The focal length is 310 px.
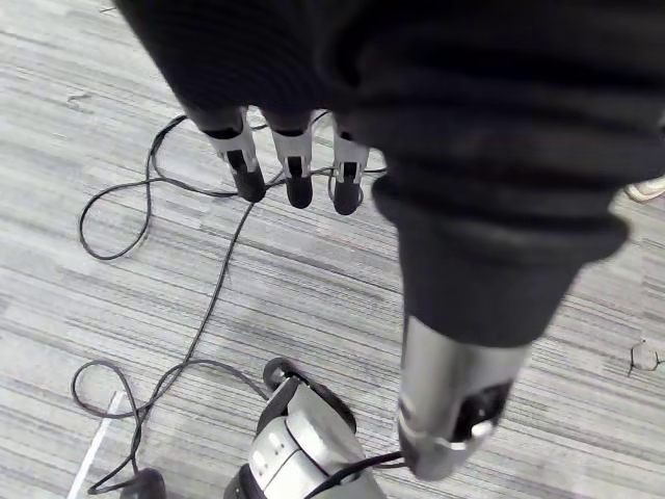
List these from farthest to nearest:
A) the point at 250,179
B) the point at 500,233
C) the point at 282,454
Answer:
the point at 282,454
the point at 250,179
the point at 500,233

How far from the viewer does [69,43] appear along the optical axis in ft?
2.305

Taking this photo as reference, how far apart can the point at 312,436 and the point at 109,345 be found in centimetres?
45.8

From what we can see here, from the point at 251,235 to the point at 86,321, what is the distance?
1.041ft

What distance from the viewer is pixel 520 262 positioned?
6.1cm

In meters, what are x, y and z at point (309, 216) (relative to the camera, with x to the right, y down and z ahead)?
(-0.063, -0.090, 0.640)

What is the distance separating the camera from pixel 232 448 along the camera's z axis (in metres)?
0.511

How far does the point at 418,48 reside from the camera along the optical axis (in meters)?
0.049

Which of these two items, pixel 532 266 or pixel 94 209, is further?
pixel 94 209

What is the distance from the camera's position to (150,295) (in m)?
0.567

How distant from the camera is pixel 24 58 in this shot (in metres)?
0.672

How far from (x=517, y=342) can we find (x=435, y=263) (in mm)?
29

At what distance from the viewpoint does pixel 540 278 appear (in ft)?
0.210

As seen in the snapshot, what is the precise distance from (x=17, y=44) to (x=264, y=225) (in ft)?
2.358

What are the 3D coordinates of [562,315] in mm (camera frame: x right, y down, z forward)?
(452, 111, 629)

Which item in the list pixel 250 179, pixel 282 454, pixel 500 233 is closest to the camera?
pixel 500 233

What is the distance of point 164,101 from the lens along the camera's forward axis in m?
0.683

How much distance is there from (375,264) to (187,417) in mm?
423

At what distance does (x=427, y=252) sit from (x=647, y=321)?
2.825 feet

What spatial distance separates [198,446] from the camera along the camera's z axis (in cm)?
50.8

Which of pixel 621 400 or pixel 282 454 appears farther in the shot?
pixel 621 400

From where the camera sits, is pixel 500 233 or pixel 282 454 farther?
pixel 282 454

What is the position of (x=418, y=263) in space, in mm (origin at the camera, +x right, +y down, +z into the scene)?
(18, 1, 71)
